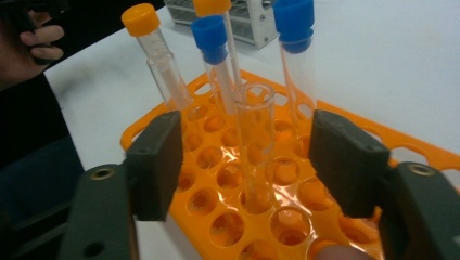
> I'd like the distance from the camera to the blue cap at (208, 27). Report lengths in m.
Depth: 0.106 m.
> Actual length of the blue cap at (208, 27), please. Report lengths in m.
Looks like 0.022 m.
> Depth to the blue-capped tube at (293, 11), please. Report lengths in m.
About 0.088 m from the camera.
> Distance between the blue cap at (208, 27) and the orange-capped tube at (139, 17) please
Report lengths in m.
About 0.057 m.
